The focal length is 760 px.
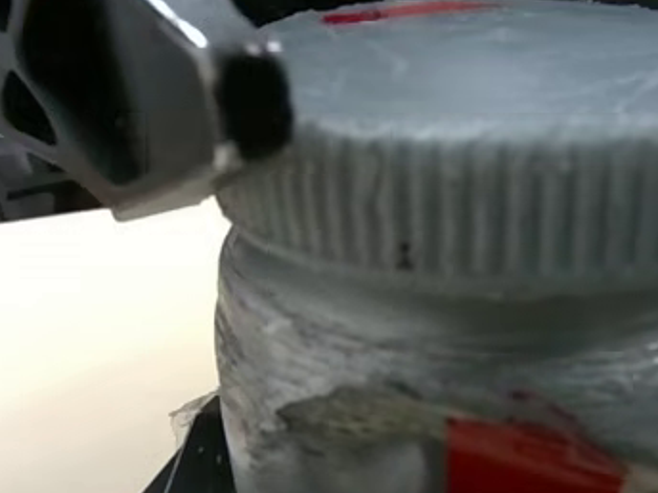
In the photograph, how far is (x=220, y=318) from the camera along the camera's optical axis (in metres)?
0.062

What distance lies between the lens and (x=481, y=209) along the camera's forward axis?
0.050 metres

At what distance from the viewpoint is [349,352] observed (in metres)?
0.054

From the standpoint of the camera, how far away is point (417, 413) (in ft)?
0.174

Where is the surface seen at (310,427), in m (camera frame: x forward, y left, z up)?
(0.055, 0.001, -0.014)

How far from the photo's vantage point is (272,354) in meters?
0.057

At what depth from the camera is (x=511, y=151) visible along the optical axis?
49mm

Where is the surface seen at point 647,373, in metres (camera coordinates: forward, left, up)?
(0.052, -0.023, -0.009)

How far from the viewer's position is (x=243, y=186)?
5.7 cm

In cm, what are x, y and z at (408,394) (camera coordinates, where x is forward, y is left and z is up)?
(5.3, -0.6, -1.1)

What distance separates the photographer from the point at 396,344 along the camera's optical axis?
2.09 inches

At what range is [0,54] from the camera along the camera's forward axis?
0.071 m
